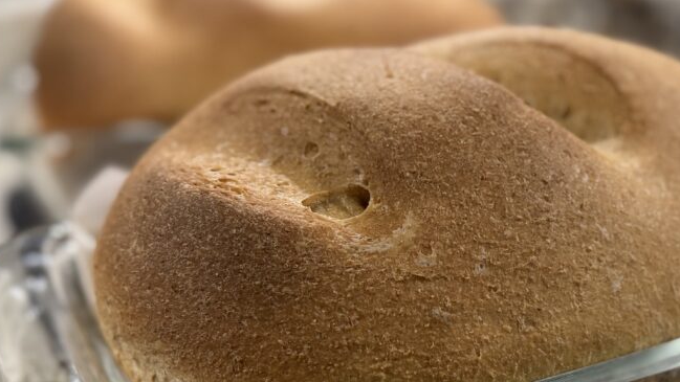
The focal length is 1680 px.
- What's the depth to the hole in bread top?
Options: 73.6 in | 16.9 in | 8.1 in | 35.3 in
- 16.9 in
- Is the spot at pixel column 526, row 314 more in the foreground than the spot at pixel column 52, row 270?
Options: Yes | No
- Yes
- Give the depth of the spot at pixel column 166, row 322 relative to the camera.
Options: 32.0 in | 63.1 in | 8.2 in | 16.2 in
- 16.2 in
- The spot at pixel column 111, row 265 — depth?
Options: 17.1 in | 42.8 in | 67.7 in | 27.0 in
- 17.1 in
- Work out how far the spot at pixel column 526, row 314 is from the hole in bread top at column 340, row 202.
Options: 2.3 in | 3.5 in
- 2.3 in
